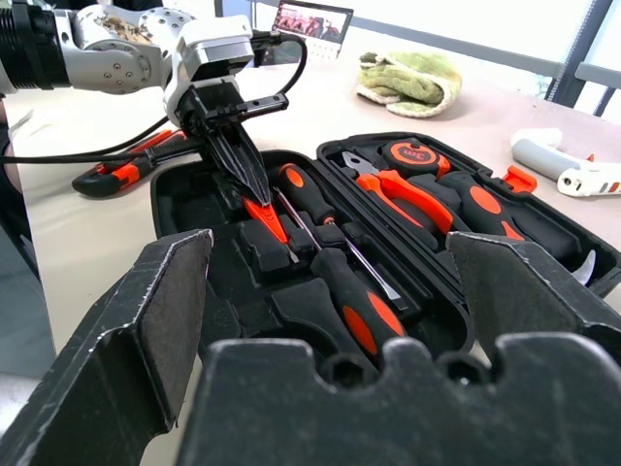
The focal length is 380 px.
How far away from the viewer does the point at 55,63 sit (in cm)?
28.4

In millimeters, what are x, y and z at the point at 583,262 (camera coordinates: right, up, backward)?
(199, -24, -273)

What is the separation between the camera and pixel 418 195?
1.025ft

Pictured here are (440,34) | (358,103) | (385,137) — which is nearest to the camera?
(385,137)

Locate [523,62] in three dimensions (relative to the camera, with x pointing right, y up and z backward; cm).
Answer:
(42.5, 33.1, -74.9)

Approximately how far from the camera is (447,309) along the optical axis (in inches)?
8.70

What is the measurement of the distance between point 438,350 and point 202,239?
0.552 feet

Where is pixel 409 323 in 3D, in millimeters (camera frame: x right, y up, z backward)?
(60, -55, -225)

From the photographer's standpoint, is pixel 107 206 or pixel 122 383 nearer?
pixel 122 383

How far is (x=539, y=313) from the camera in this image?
0.215 feet

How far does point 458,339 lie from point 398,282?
0.050 meters

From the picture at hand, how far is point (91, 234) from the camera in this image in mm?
291

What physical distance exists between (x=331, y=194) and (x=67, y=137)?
31.5cm

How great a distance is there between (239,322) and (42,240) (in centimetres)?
18.3

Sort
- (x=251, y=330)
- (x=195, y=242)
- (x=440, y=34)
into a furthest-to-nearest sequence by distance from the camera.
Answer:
(x=440, y=34) → (x=251, y=330) → (x=195, y=242)

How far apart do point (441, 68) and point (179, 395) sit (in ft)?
2.060

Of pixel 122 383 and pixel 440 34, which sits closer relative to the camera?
pixel 122 383

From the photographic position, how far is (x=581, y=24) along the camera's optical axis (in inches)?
26.94

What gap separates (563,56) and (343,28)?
460mm

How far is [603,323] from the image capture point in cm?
5.7

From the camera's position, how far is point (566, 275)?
6.7 centimetres

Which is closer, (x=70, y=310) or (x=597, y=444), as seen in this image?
(x=597, y=444)

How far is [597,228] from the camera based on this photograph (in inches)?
13.34
